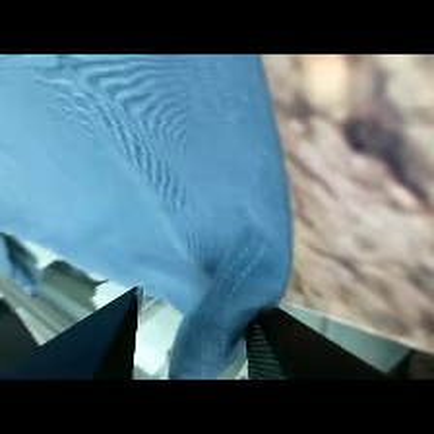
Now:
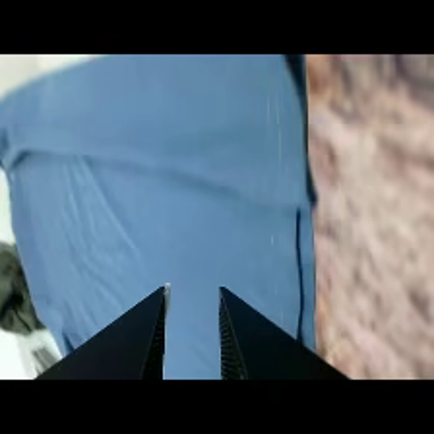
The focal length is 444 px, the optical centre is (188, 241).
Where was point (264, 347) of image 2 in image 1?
on the gripper
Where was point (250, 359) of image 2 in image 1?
on the gripper
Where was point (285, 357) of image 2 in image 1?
on the gripper
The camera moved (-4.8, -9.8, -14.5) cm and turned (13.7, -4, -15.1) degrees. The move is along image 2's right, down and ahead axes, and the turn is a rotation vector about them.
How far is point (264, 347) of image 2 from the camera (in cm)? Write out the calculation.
In image 1: it moves with the camera, so can't triangulate
Depth ≈ 13.9 cm
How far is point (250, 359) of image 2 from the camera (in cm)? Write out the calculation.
In image 1: it moves with the camera, so can't triangulate
Depth ≈ 13.8 cm
